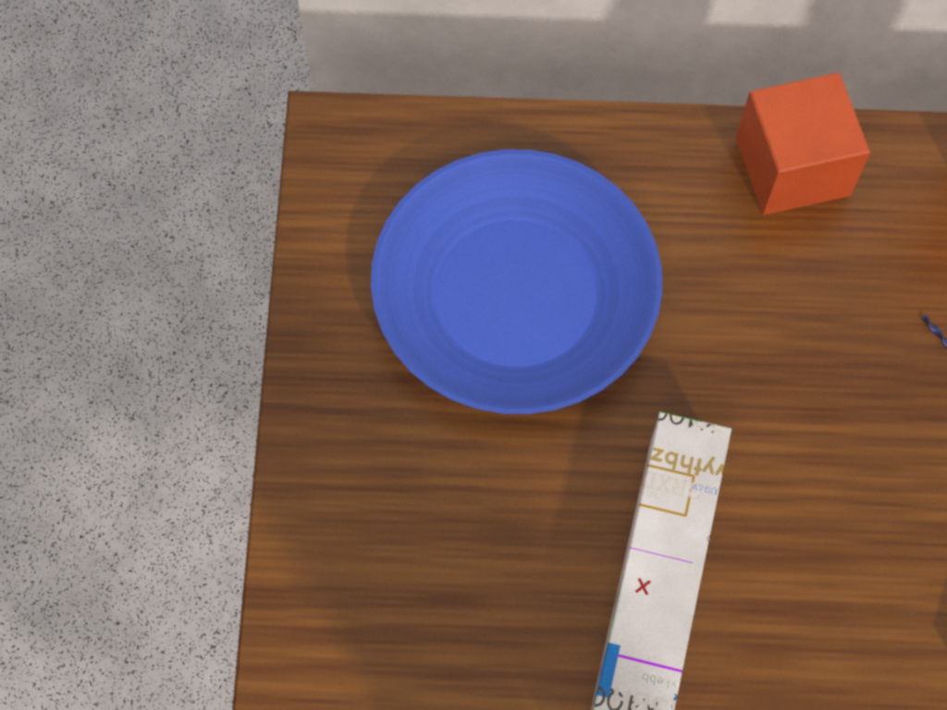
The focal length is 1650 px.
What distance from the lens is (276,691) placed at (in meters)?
0.855

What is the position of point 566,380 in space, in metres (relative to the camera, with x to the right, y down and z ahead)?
(0.051, 0.014, 0.906)

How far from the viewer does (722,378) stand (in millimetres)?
922

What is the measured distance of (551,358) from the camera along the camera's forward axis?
92.2 cm

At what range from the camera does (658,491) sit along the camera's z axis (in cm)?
84.8

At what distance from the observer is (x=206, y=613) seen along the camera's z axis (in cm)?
166.9

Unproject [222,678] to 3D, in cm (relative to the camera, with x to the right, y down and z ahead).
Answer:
(-25.1, 32.3, 164.4)

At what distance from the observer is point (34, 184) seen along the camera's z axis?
185.3 cm

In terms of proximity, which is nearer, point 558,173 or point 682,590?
point 682,590

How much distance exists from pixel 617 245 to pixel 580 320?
0.048m

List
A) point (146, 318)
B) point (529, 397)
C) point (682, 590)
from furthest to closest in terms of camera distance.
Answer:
point (146, 318) → point (529, 397) → point (682, 590)

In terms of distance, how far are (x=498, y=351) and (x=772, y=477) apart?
0.546ft

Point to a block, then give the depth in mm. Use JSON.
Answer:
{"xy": [802, 143], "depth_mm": 917}

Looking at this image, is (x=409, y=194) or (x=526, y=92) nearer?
(x=409, y=194)

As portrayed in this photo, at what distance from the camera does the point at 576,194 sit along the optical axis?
3.107 feet

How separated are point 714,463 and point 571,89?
1.410 ft

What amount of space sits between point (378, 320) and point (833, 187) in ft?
0.897

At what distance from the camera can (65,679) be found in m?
1.643
